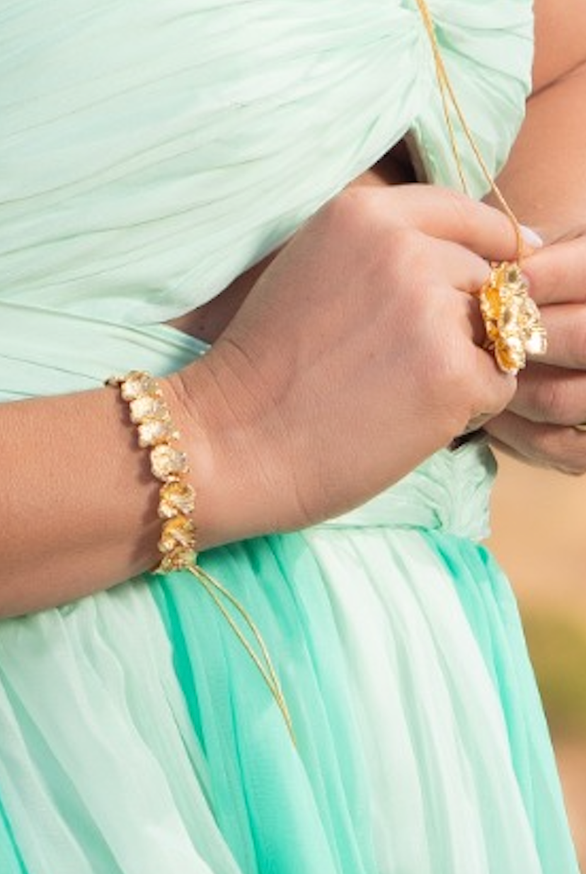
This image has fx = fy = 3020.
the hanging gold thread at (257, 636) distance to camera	0.902 meters.
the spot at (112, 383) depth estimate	0.881 meters.
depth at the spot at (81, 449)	0.861 meters.
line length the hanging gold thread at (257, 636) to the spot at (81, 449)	0.085 meters.
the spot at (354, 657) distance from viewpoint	0.943 meters.
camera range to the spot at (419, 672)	0.957 meters.
